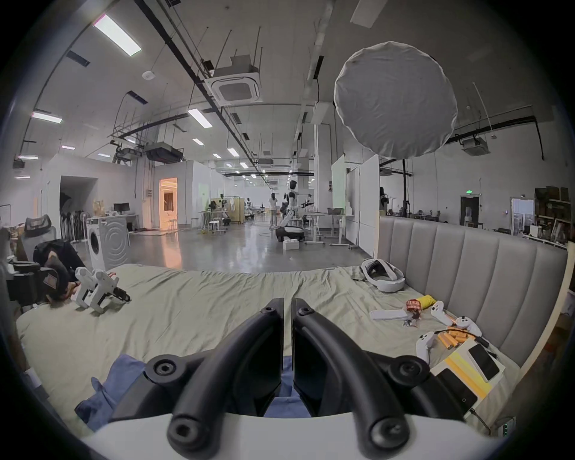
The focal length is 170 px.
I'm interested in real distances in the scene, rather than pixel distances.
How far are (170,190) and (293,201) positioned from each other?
5836 millimetres

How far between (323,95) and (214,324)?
17.257 feet

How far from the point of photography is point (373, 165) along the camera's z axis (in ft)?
8.222

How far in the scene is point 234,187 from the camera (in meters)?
7.102

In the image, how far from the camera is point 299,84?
154.72 inches

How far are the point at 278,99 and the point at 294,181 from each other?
11.284 feet

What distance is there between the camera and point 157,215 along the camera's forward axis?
5962 millimetres

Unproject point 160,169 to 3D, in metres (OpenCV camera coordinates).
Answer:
(-5.689, -2.713, 5.913)

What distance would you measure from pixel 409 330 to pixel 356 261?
2.437 metres

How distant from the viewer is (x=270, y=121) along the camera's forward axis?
6137mm

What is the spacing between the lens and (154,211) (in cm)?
595.9

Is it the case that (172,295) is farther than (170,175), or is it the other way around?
(170,175)

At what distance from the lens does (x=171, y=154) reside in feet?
17.735

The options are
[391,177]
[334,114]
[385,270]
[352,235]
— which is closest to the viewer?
[385,270]

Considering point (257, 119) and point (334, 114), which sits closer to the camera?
point (334, 114)

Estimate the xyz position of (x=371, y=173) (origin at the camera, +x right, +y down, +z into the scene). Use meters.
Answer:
(1.455, -0.990, 2.618)

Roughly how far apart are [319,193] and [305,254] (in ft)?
10.284

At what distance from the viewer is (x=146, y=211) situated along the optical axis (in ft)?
18.305

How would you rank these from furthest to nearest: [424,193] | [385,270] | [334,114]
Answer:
[424,193] → [334,114] → [385,270]

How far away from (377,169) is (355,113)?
1755 millimetres

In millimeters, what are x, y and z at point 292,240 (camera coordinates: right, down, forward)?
(108, 215, 3685)

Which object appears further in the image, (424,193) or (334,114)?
(424,193)

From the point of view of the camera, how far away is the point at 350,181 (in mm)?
3865
